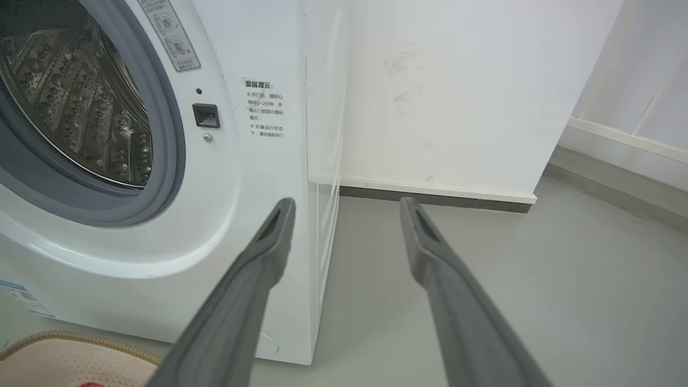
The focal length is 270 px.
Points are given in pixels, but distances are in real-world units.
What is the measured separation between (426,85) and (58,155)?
82.7 centimetres

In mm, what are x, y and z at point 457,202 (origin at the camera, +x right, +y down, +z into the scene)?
(414, 45, 959)

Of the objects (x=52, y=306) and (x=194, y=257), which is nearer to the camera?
(x=194, y=257)

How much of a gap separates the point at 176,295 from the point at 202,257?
11.7 cm

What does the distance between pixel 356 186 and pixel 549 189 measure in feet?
2.727

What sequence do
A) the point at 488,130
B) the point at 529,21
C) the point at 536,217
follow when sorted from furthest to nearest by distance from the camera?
the point at 536,217 > the point at 488,130 > the point at 529,21

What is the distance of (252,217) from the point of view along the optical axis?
0.292 m

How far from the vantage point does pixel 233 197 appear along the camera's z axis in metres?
0.285

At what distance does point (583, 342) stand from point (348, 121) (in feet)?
2.649

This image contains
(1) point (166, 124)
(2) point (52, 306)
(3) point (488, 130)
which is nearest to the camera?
(1) point (166, 124)

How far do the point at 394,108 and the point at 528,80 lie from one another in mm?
374

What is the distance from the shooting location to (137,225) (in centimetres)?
35.2

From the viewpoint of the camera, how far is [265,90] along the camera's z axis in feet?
0.709

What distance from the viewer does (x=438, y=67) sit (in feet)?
2.439

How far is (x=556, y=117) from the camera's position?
2.547 ft

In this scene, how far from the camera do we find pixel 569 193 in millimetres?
1084

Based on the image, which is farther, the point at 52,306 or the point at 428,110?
the point at 428,110

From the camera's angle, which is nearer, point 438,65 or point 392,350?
point 392,350

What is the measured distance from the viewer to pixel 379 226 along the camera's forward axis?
87.0 cm

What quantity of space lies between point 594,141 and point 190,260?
1.691 metres

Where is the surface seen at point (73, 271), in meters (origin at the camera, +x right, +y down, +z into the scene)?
(-0.418, 0.126, 0.394)

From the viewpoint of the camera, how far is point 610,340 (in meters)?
0.555

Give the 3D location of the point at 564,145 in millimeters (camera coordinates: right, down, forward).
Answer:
(1125, -228, 1319)
